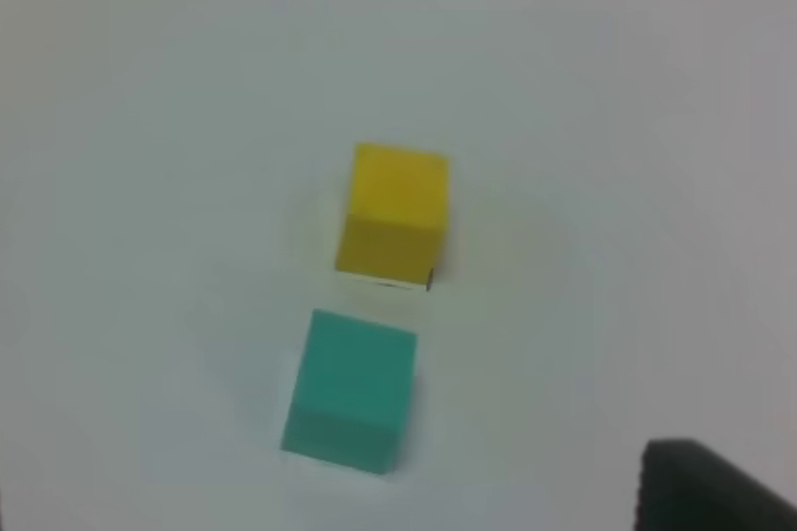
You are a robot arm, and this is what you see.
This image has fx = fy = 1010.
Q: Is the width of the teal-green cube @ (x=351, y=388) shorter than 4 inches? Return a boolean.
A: True
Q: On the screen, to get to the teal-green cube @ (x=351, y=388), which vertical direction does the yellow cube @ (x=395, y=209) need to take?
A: down
